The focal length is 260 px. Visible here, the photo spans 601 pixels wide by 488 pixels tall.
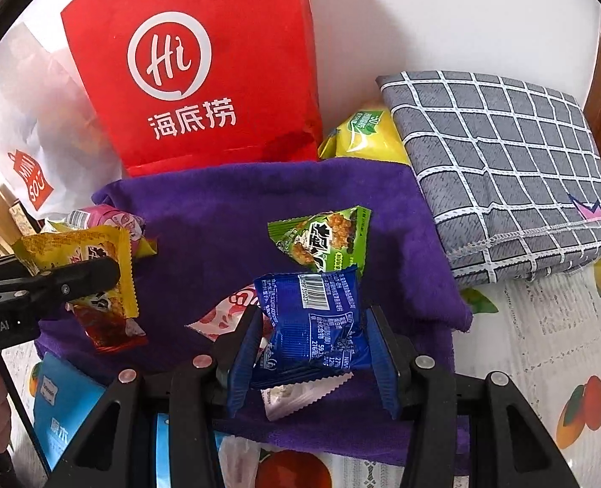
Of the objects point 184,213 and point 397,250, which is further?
point 184,213

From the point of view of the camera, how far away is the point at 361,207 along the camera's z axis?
0.133m

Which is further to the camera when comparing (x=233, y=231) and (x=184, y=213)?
(x=184, y=213)

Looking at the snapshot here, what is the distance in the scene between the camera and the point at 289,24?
0.138 m

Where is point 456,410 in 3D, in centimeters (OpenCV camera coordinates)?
(4.1, 4.4, 5.0)

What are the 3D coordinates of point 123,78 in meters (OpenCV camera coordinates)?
(-0.163, -0.150, 0.161)

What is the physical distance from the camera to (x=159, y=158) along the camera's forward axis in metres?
0.240

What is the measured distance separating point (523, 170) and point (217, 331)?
294 millimetres

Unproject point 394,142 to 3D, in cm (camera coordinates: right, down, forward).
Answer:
(8.4, -9.2, 21.5)

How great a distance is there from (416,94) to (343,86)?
0.092 metres

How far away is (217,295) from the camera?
0.609 feet

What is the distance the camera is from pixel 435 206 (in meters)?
0.171

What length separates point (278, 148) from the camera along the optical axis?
0.737 feet

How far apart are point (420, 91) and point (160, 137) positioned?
0.264m

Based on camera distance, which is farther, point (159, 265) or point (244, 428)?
point (159, 265)

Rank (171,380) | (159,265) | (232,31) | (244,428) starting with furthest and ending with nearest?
(159,265), (232,31), (244,428), (171,380)

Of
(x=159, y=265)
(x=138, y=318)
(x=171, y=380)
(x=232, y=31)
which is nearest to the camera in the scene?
(x=171, y=380)

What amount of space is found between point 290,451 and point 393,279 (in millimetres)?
131

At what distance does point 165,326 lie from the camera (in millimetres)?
172

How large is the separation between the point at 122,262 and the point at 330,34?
290 mm

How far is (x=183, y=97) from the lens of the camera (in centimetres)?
18.4

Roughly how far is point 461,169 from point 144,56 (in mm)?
281

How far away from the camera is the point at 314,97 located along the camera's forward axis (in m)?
0.210
